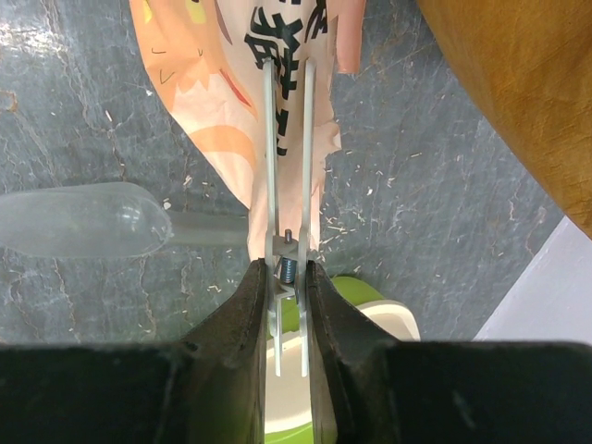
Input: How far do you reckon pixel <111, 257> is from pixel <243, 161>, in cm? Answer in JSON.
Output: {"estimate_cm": 21.3}
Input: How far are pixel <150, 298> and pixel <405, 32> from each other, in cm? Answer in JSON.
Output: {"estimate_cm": 34.2}
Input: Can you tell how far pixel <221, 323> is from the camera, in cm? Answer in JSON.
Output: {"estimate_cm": 8.9}
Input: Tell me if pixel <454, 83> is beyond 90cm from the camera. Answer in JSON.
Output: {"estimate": false}
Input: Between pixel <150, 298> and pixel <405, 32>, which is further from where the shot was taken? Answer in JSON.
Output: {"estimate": "pixel <150, 298>"}
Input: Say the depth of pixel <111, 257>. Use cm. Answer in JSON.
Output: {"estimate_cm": 35.7}
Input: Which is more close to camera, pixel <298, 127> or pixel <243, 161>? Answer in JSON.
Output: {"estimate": "pixel <298, 127>"}
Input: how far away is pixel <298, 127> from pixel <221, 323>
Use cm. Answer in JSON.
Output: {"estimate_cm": 7.3}
